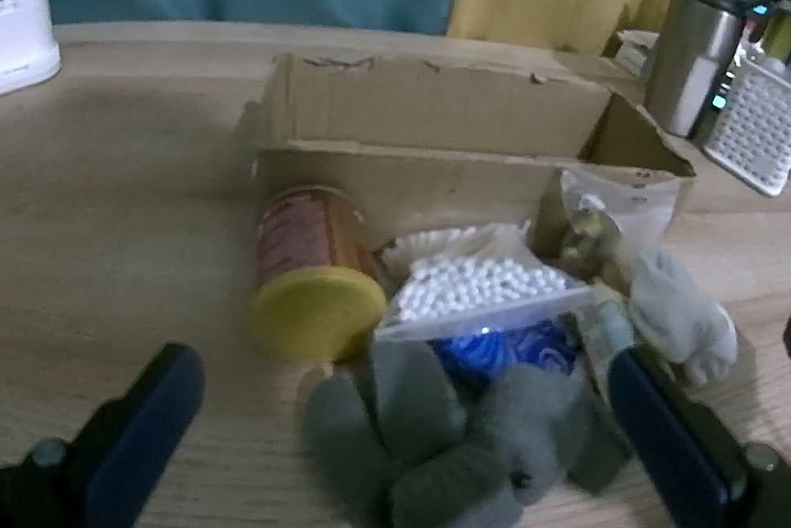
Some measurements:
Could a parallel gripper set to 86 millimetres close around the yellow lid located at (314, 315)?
yes

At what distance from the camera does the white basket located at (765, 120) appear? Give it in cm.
37.5

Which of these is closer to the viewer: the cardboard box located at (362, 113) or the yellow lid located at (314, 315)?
yellow lid

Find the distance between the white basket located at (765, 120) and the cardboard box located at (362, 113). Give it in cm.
38.7

